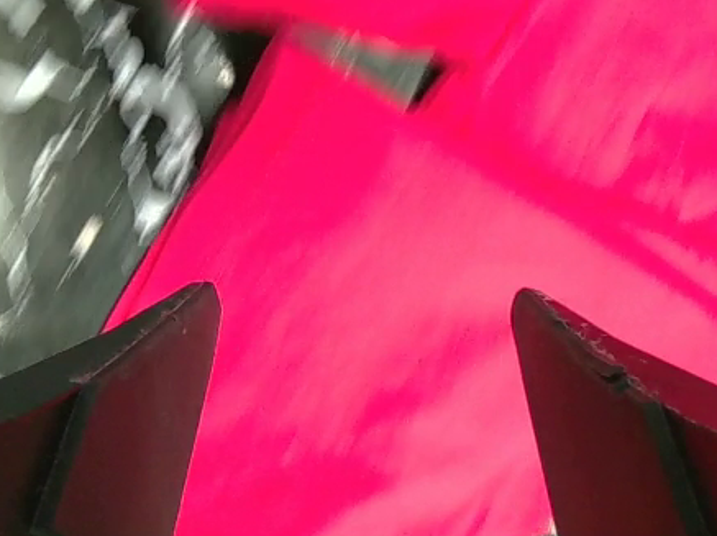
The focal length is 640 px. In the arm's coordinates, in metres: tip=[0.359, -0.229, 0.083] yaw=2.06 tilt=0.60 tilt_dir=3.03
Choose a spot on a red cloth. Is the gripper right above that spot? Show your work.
Red cloth: at (653, 141)
Going straight down, the gripper lands at: (290, 209)
Gap right in the image ≈ 0.146 m
Gap up in the image ≈ 0.012 m
Image right, in the arm's axes = (cos(yaw), sin(yaw)) = (cos(2.06), sin(2.06)) = (-0.470, 0.883)
Image up, in the arm's axes = (-sin(yaw), cos(yaw)) = (-0.883, -0.470)
Move = gap right × image right + gap up × image up = 0.146 × (-0.470, 0.883) + 0.012 × (-0.883, -0.470) = (-0.079, 0.123) m
Goal = tip + move = (0.359, -0.229) + (-0.079, 0.123) = (0.280, -0.106) m
Distance to move = √((-0.079)² + 0.123²) = 0.146 m
Lined up (within 0.02 m)? 0.146 ≥ 0.02, so no
